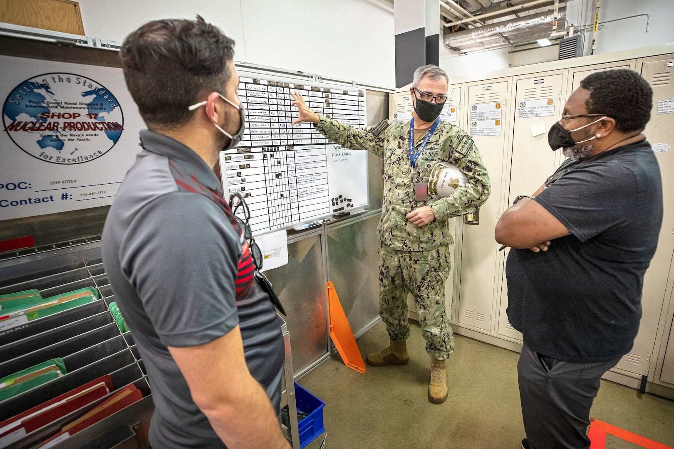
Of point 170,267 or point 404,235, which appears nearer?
point 170,267

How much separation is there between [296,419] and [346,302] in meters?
1.23

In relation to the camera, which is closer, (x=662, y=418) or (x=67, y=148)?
(x=67, y=148)

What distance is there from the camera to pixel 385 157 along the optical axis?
210 cm

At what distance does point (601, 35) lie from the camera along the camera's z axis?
5.38 meters

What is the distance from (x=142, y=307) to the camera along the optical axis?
0.65 meters

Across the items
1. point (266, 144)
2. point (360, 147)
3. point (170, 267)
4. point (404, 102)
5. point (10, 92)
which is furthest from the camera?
point (404, 102)

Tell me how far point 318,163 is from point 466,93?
3.91ft

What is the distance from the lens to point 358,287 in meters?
2.66

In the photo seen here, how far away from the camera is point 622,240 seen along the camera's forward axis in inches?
42.2

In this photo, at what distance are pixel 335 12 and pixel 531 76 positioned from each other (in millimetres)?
2103

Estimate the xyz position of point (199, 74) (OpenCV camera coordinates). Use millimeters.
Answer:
(-277, -302, 644)

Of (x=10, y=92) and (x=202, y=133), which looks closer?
(x=202, y=133)

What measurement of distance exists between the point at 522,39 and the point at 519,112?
210 inches

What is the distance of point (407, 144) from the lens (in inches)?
78.7

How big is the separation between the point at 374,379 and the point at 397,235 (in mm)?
1039

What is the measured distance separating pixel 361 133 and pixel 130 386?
5.75 feet

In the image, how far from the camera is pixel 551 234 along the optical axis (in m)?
1.11

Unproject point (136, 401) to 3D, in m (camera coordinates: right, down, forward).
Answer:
(-0.57, 0.50, 0.91)

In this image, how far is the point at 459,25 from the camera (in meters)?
5.81

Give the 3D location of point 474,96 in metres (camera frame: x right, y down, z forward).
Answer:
(0.97, -0.91, 2.27)

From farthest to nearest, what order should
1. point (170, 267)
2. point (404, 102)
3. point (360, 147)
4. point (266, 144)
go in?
point (404, 102), point (360, 147), point (266, 144), point (170, 267)

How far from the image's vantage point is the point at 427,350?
2076mm
